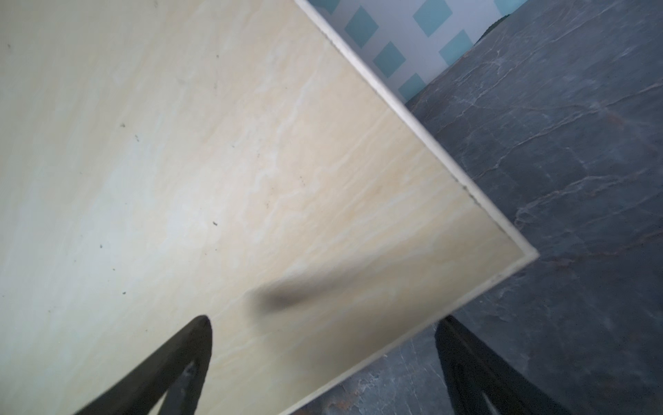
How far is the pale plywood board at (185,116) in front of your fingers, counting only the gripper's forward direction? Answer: Close to 4.0 centimetres.
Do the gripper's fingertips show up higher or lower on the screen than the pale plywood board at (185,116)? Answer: The gripper's fingertips are lower in the photo.
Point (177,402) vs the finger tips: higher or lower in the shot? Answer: Point (177,402) is lower in the shot.
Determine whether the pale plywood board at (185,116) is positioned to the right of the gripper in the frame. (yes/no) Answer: no
